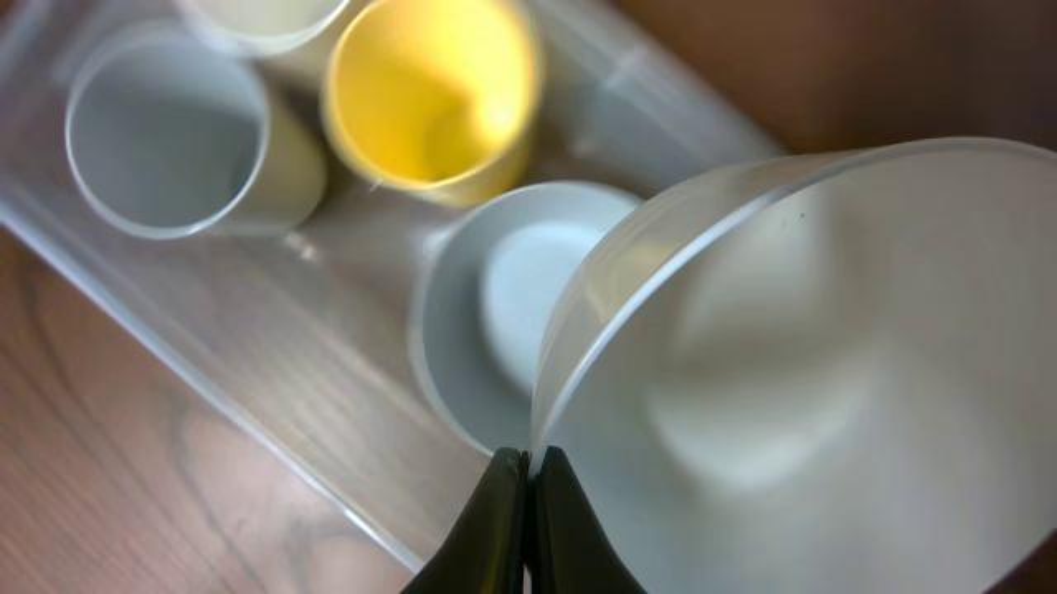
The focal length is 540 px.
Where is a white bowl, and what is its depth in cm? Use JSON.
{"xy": [519, 245], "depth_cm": 25.2}
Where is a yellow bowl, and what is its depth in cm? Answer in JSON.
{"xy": [431, 88], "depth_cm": 24.3}
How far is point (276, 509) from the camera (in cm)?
28.5
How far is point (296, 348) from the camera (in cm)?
28.3
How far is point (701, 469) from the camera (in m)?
0.146
